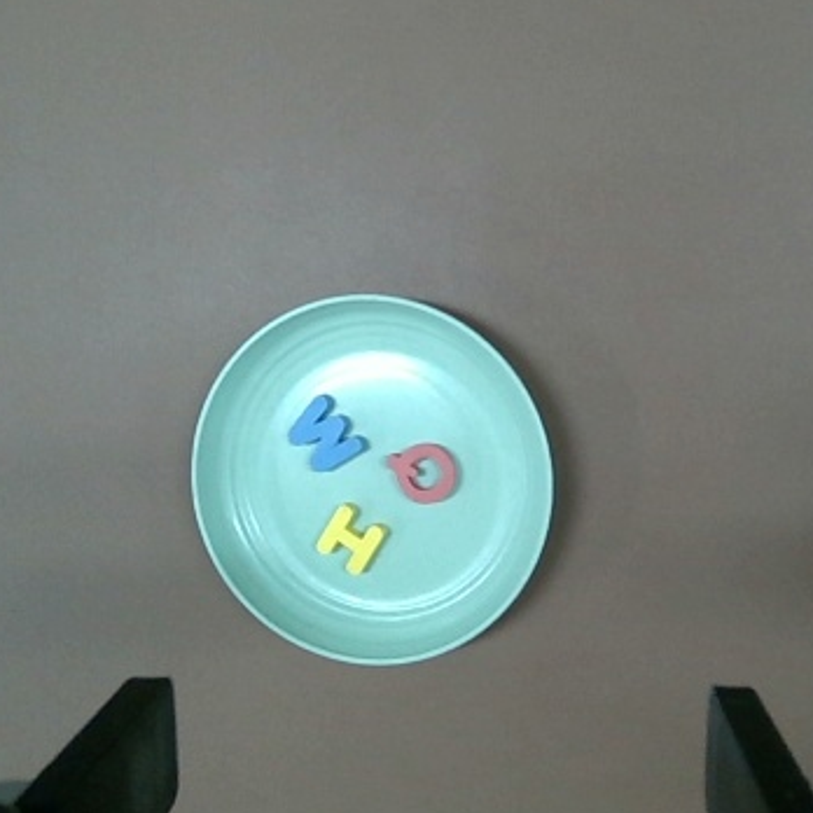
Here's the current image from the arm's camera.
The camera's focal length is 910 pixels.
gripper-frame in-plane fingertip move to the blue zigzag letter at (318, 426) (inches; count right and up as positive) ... (-4, 0)
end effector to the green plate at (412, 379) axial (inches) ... 13
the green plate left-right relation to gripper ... left
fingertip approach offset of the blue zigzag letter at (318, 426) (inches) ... 13
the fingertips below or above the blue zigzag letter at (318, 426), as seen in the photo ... below
